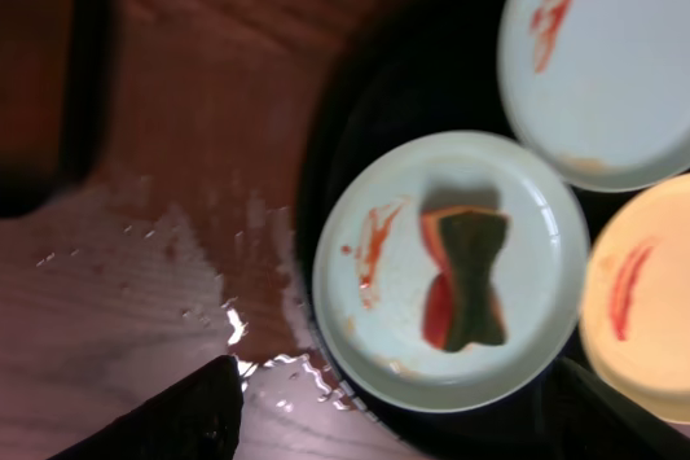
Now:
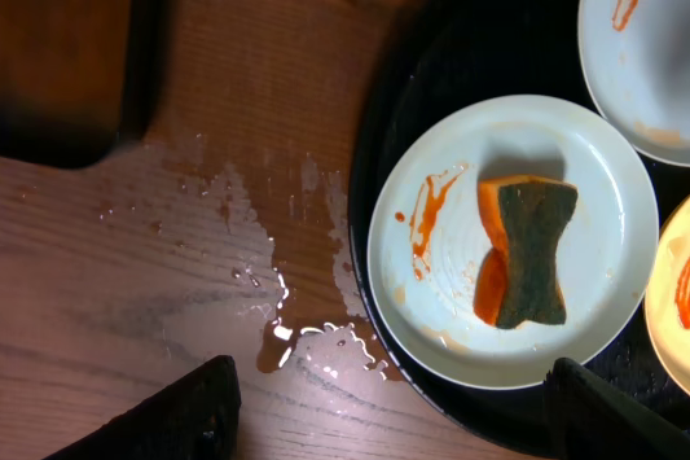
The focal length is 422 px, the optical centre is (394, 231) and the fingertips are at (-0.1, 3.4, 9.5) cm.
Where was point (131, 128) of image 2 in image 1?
[70, 175]
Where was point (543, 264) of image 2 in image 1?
[481, 290]
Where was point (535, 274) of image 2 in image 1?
[475, 298]
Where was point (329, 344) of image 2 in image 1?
[281, 378]
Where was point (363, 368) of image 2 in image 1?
[316, 400]
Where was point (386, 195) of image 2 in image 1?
[331, 229]
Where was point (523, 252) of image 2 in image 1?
[464, 279]
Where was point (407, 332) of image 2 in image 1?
[358, 361]
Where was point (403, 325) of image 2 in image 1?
[354, 355]
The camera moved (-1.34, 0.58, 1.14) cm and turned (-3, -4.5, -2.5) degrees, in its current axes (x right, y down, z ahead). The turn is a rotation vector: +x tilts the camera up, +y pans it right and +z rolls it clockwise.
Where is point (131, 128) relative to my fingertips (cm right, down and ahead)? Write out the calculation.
Match in image 1: (70, 175)
Lens distortion: small
Without the rotation = (70, 175) rotated by (3, 4.5, 2.5) degrees = (120, 143)
Disparity in y = 143 - 128 = 15 px
Pixels from centre = 143 - 231 = -88 px
Depth = (focal length · move down - pixels from centre · move ahead) / disparity = (422 · 0.58 - (-88) · 1.14) / 15 = (244.76 - (-100.32)) / 15 = 345.08 / 15 = 23.0 cm
Right of the camera ≈ -14.5 cm
Down from the camera ≈ -5.7 cm
Offset = (right, down, depth) - fingertips = (-14.5, -5.7, 23.0) - (-0.1, 3.4, 9.5) = (-14.4, -9.1, 13.5) cm
Would closing now pinch that exact spot? no
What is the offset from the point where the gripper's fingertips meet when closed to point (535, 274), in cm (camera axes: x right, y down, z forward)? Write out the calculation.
Match in image 1: (475, 298)
Lens distortion: small
Without the rotation = (475, 298) rotated by (3, 4.5, 2.5) degrees = (507, 281)
Disparity in x = 507 - 535 = -28 px
Pixels from centre = 507 - 394 = 113 px
Depth = (focal length · move right - pixels from centre · move ahead) / disparity = (422 · (-1.34) - 113 · 1.14) / (-28) = (-565.48 - 128.82) / (-28) = -694.3 / (-28) = 24.8 cm
Right of the camera = (x - centre x) · depth / focal length = (535 - 394) · 24.8 / 422 = 8.3 cm
Down from the camera = (y - centre y) · depth / focal length = (274 - 231) · 24.8 / 422 = 2.5 cm
Offset = (right, down, depth) - fingertips = (8.3, 2.5, 24.8) - (-0.1, 3.4, 9.5) = (8.4, -0.9, 15.3) cm
Would closing now pinch that exact spot? no
